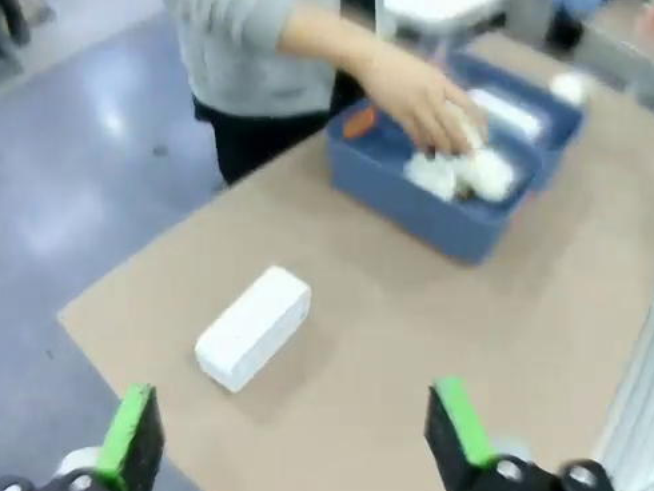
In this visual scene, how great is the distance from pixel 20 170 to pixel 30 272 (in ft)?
2.257

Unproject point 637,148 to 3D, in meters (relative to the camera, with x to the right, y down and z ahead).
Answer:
(0.645, -0.204, 0.849)

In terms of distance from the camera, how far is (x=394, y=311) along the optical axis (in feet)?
1.854

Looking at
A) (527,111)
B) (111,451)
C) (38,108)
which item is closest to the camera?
(111,451)

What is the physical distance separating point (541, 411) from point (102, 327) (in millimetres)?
519

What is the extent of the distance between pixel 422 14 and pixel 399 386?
1140mm

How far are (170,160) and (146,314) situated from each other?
1.616 metres

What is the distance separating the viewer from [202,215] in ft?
2.148

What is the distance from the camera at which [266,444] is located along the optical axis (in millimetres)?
453

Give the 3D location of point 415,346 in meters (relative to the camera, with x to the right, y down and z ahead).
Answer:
(0.101, 0.113, 0.535)

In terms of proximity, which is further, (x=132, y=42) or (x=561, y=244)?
(x=132, y=42)

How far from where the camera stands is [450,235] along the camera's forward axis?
589mm

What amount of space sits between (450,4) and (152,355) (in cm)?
134.8

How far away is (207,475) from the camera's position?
429mm

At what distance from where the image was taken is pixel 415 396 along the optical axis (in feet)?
1.624

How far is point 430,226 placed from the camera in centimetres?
60.3

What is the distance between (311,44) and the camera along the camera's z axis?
543mm

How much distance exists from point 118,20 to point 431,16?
8.496 ft

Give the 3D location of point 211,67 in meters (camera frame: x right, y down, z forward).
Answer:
(-0.191, -0.303, 0.766)

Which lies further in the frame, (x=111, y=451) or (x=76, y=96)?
(x=76, y=96)

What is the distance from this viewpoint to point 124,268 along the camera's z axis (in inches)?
23.15

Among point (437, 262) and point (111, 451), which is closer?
point (111, 451)

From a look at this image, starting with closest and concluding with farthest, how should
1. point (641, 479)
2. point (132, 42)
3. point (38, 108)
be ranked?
1. point (641, 479)
2. point (38, 108)
3. point (132, 42)
